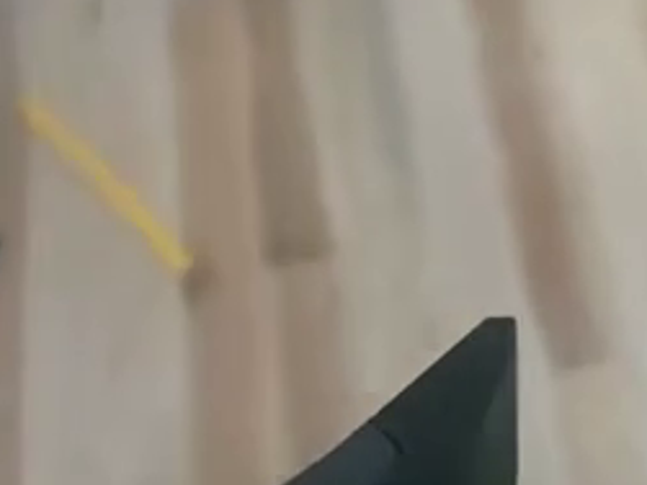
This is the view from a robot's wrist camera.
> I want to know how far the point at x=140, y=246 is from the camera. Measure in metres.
0.482 metres
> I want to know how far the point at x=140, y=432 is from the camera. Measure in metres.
0.446 metres
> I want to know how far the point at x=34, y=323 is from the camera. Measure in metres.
0.485 metres
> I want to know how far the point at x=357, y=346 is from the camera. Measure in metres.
0.424 metres
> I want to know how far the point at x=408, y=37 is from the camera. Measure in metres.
0.475 metres
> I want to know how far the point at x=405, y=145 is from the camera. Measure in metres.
0.452 metres
